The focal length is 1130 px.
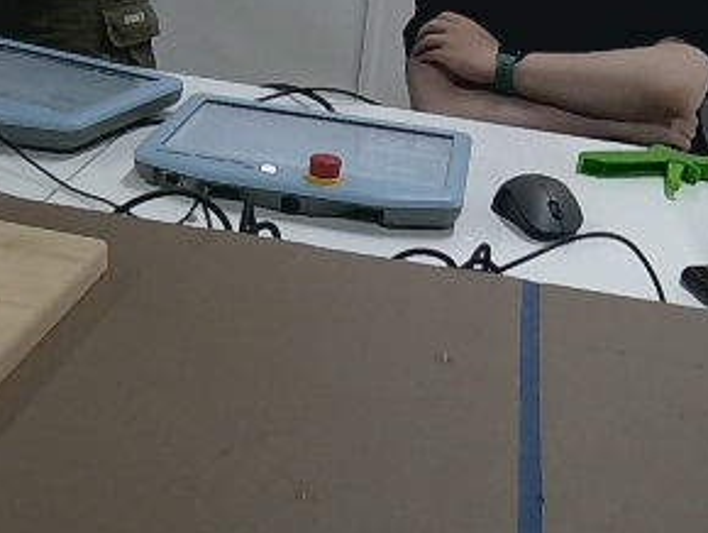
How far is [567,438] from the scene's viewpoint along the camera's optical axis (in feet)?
1.694

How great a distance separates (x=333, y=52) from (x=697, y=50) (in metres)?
1.217

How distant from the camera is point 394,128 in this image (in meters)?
1.162

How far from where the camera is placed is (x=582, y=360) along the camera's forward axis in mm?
590

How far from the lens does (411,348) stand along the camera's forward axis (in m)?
0.579

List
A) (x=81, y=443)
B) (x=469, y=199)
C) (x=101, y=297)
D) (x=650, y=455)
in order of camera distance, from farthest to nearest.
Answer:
(x=469, y=199)
(x=101, y=297)
(x=650, y=455)
(x=81, y=443)

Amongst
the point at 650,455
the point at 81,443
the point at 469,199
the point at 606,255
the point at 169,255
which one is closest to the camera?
the point at 81,443

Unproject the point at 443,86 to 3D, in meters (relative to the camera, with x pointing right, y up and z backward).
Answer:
(0.121, 0.243, -1.529)

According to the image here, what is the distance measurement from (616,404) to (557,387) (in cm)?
3.0

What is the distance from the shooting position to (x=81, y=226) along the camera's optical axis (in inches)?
26.22

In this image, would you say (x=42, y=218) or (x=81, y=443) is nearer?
(x=81, y=443)

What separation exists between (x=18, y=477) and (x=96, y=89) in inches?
30.27

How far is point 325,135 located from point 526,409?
628mm

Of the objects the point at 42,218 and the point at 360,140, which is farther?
the point at 360,140

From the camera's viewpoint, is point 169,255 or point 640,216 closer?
point 169,255

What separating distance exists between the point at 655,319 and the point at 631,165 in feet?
1.946

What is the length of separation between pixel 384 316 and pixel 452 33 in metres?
0.993

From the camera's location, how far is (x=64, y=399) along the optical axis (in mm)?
498

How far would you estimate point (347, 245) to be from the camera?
0.945 m

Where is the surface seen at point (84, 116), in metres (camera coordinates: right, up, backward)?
(-0.253, 0.141, -1.077)

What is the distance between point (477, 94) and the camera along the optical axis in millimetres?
1508

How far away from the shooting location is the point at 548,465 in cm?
49.3

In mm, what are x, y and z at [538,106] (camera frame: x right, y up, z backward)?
(243, 211, -1480)
